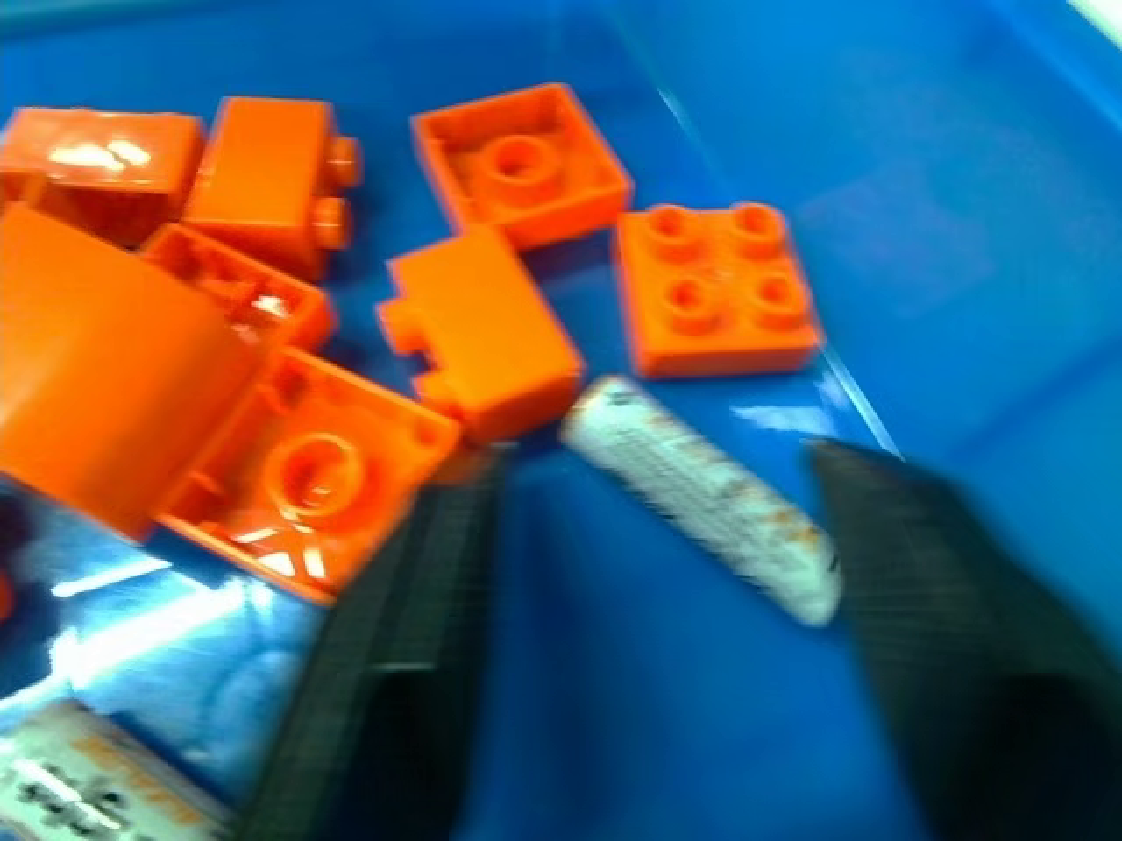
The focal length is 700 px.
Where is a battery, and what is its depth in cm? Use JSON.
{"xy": [617, 428], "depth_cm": 11.0}
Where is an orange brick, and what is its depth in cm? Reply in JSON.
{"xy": [714, 296], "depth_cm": 11.9}
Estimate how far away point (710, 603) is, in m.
0.107
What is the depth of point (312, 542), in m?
0.101
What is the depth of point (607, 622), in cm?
10.4
